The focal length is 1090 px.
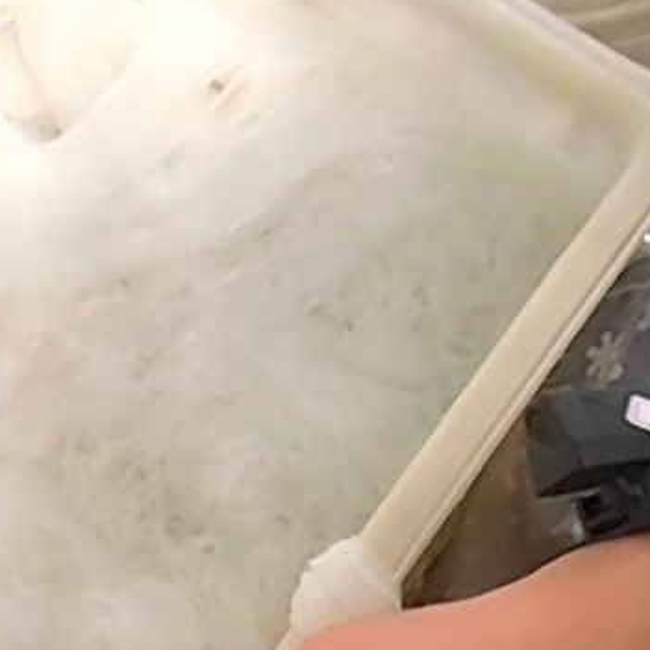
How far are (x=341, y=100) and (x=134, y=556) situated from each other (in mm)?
295

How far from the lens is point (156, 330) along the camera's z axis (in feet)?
1.958

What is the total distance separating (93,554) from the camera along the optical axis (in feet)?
1.763

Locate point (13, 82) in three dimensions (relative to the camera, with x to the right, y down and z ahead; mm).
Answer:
(-184, -143, 646)

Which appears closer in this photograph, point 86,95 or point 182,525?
point 182,525

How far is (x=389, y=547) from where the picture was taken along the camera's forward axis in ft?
1.559

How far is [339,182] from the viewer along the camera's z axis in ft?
2.098

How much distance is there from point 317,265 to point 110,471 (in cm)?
16.3

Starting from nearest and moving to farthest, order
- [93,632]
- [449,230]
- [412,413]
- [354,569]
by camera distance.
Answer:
[354,569], [93,632], [412,413], [449,230]

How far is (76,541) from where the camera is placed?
542 mm

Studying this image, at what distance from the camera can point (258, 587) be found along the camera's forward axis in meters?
0.528

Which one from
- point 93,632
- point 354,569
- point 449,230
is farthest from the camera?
point 449,230

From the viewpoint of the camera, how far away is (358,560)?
0.468 m

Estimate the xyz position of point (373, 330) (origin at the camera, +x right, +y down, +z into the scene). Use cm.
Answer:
(2.6, 0.3, 60.2)

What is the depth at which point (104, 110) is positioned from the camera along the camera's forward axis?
0.635 metres

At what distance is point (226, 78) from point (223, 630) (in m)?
0.321

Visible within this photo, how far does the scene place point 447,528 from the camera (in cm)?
67.6

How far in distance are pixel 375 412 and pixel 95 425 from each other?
0.484 feet

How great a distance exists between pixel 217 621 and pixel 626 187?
300 millimetres

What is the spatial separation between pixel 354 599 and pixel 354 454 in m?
0.117

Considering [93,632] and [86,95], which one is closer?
[93,632]

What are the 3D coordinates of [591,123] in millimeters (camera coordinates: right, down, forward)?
(147, -111, 609)
